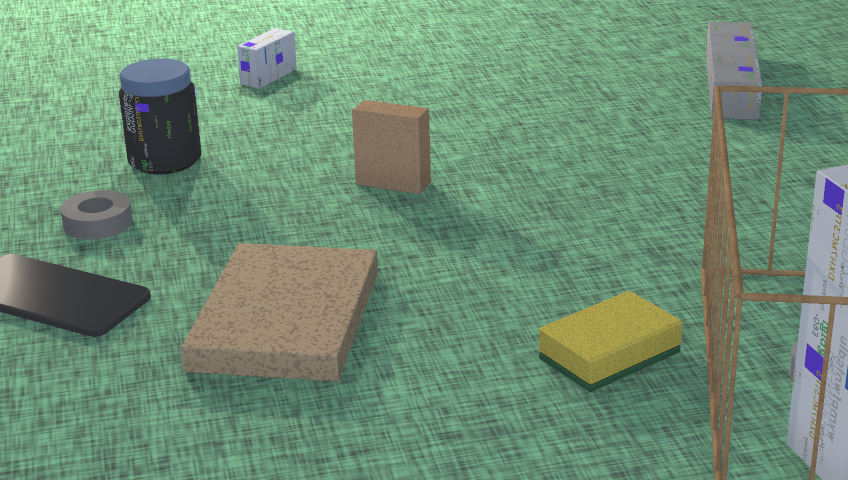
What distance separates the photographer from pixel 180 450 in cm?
104.2

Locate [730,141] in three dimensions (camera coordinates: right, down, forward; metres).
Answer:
(0.308, -0.099, 1.486)

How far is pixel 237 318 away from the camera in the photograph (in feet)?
3.791

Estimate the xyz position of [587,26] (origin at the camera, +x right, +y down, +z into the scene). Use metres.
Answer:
(0.199, -0.259, 1.795)

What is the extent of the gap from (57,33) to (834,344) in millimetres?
1170

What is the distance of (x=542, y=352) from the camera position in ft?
3.703

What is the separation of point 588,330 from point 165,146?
513 mm

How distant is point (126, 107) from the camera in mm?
1421

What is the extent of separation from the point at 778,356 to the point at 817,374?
0.157 metres

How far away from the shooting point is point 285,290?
3.913ft

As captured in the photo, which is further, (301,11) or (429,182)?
(301,11)

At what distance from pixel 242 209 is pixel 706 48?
61.7cm

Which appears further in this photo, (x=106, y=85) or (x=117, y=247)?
(x=106, y=85)

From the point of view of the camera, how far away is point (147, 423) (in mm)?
1073

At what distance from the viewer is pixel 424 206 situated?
4.505 ft

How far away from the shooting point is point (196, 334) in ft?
3.726

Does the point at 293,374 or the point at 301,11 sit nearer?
the point at 293,374
